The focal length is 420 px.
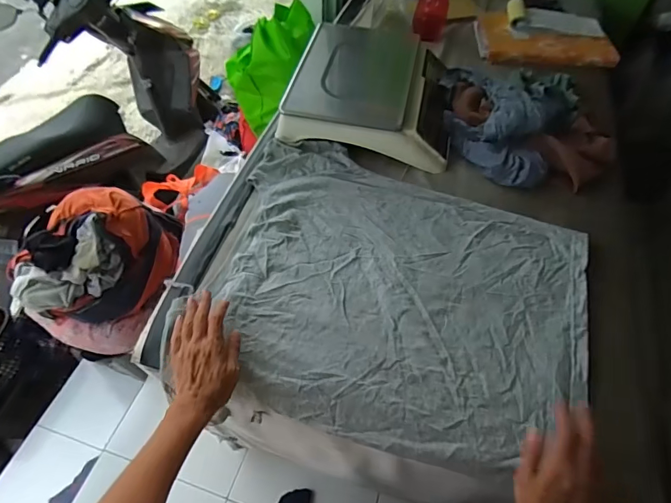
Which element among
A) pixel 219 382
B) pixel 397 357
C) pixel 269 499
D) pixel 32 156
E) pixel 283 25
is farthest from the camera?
pixel 32 156

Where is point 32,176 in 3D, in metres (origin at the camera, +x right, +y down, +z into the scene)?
(-1.131, -0.280, 1.551)

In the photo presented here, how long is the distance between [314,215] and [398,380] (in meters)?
0.31

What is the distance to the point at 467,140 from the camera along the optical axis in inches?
31.27

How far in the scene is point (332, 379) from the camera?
55.4 cm

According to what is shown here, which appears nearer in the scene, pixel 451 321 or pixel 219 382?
pixel 219 382

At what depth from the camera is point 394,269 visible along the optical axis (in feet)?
2.13

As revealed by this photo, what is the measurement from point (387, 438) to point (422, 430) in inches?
1.79

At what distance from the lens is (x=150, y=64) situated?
209.7 cm

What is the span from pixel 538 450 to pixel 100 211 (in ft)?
4.01

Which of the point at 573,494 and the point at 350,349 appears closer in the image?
the point at 573,494

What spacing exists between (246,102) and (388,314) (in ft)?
3.60

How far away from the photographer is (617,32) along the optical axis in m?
1.35

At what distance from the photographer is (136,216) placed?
125.4cm

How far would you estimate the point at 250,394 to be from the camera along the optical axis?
0.56 meters

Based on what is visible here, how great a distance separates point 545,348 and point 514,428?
125 mm

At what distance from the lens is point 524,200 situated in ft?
2.46

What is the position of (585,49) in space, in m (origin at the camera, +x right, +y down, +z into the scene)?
(0.592, -0.478, 0.986)

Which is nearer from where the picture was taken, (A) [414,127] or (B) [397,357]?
(B) [397,357]

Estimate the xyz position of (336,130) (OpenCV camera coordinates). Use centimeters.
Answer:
(0.2, -22.9, 78.7)

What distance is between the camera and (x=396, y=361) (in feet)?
1.86

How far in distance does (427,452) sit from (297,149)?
54.5 cm

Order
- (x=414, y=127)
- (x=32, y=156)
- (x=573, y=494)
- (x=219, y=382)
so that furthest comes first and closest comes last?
(x=32, y=156)
(x=414, y=127)
(x=219, y=382)
(x=573, y=494)
